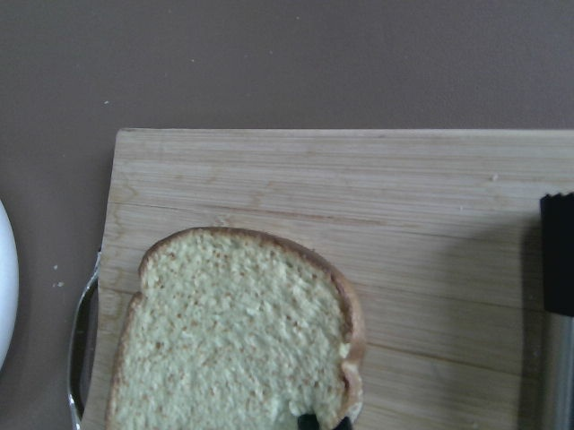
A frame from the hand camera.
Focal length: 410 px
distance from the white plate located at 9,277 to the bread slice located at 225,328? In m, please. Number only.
0.17
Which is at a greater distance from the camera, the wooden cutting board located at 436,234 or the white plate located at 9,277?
white plate
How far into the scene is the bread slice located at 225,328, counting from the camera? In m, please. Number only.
0.15
